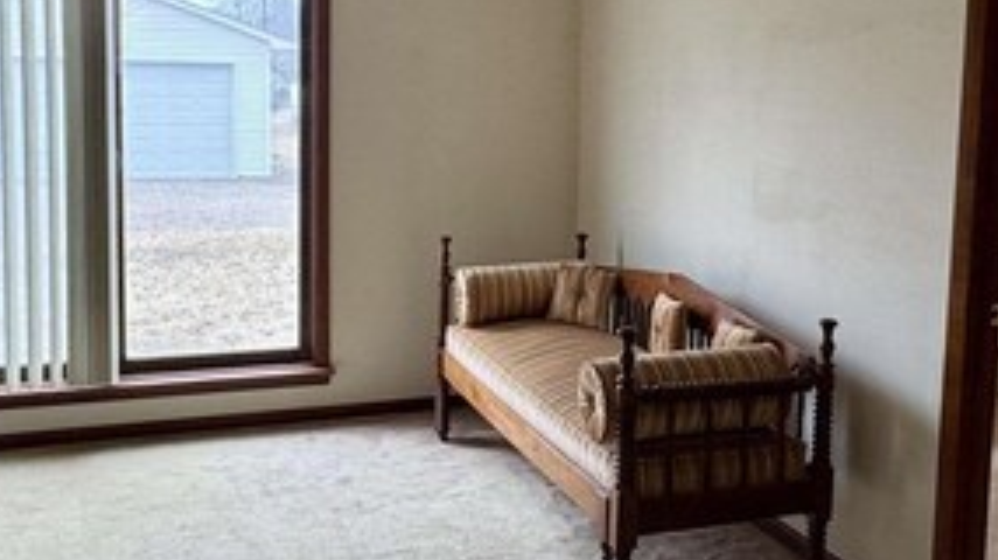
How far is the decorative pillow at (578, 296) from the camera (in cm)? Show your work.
Opposite edges: (553, 288), (614, 300)
Physical size ≈ 26.1 cm
Size in pixels = √((614 - 553)² + (300 - 288)²) = 62 px
Focal length ≈ 1090 px
Depth = focal length · physical size / size in pixels = 1090 · 26.1 / 62 = 458.9 cm
